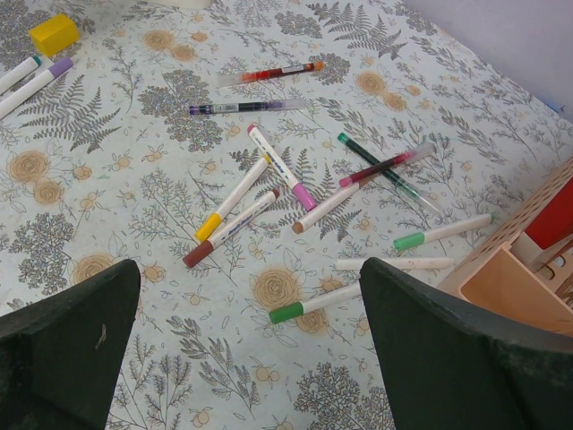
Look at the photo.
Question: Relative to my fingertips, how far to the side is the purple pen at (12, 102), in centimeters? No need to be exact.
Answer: 27 cm to the left.

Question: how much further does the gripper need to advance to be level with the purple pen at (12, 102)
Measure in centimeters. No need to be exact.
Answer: 30 cm.

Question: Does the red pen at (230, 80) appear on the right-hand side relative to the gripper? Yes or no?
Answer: No.

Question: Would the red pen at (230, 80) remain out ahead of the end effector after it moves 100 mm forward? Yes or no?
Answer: Yes.

